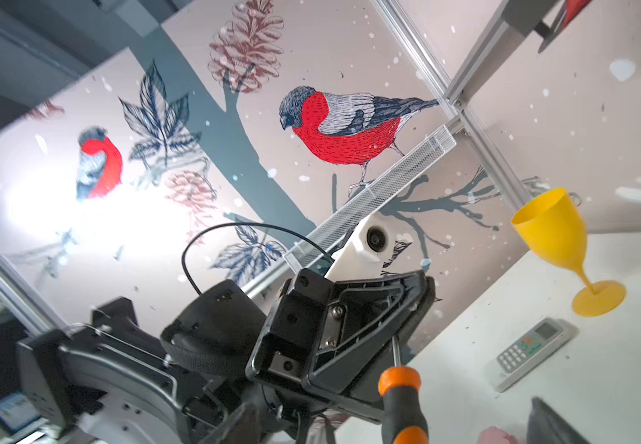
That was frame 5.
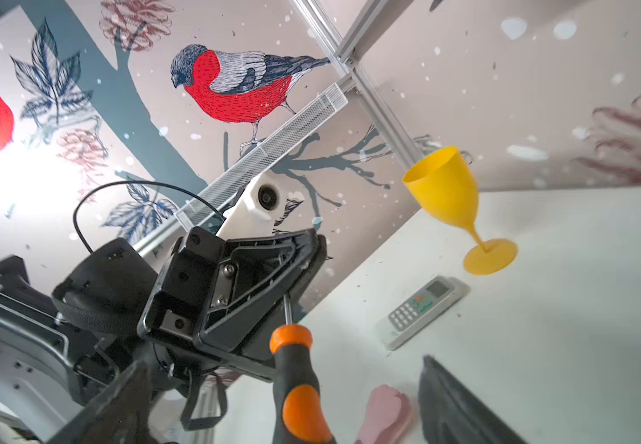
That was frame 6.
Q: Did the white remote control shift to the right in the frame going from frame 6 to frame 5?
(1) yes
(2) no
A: 1
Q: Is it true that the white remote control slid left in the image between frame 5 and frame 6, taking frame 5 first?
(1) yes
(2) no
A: 1
